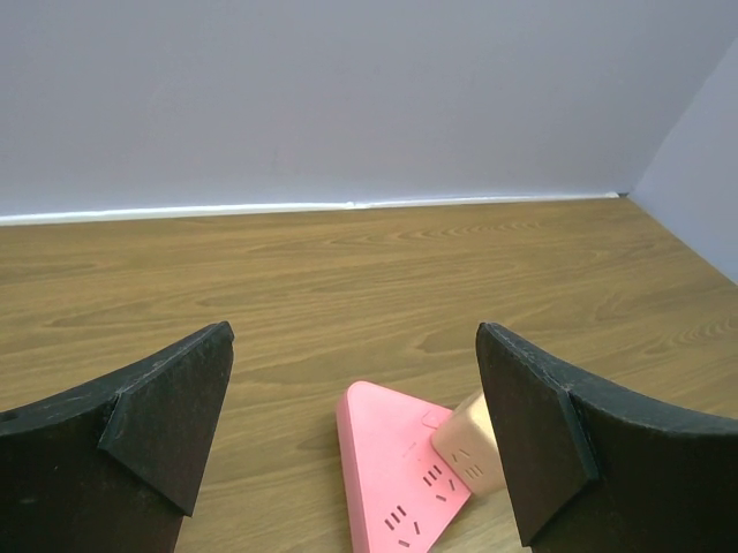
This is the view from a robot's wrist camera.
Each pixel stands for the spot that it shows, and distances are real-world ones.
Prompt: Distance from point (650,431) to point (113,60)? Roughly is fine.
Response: 0.50 m

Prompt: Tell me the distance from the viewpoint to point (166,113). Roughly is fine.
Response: 0.46 m

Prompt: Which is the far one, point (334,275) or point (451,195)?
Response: point (451,195)

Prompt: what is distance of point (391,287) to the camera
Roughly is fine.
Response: 0.50 m

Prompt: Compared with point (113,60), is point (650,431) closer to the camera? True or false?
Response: true

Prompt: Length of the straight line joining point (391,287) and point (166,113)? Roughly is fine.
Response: 0.30 m

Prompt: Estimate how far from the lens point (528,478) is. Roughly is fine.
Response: 0.11 m

